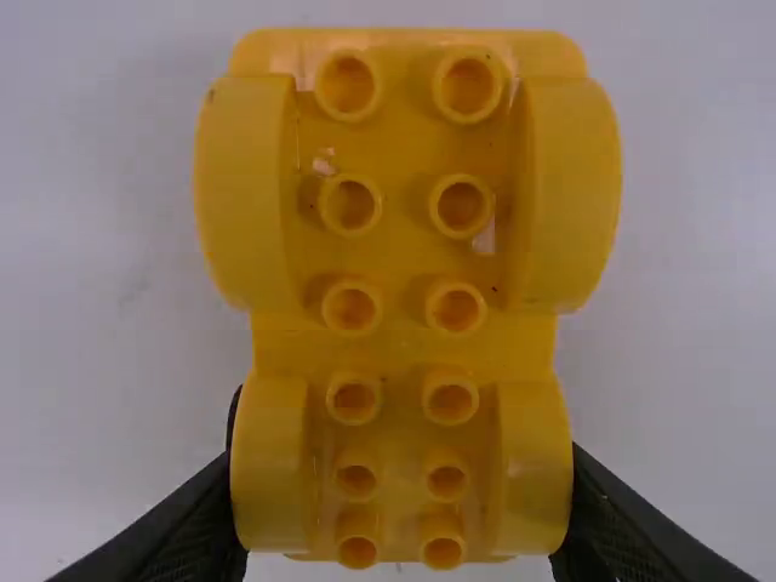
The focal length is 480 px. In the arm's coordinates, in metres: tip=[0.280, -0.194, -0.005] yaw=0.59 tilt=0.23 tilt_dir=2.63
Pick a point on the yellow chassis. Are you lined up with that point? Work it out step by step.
Yellow chassis: at (403, 346)
Going straight down, the gripper lands at: (400, 467)
Gap right in the image ≈ 0.002 m
Gap up in the image ≈ 0.029 m
Image right, in the arm's axes = (cos(yaw), sin(yaw)) = (cos(0.59), sin(0.59)) = (0.831, 0.556)
Image up, in the arm's axes = (-sin(yaw), cos(yaw)) = (-0.556, 0.831)
Move = gap right * image right + gap up * image up = 0.002 * (0.831, 0.556) + 0.029 * (-0.556, 0.831) = (-0.014, 0.025) m
Goal = tip + move = (0.280, -0.194) + (-0.014, 0.025) = (0.266, -0.169) m
Length of the move = sqrt((-0.014)^2 + 0.025^2) = 0.029 m
Lined up (within 0.02 m)? 0.029 >= 0.02, so no
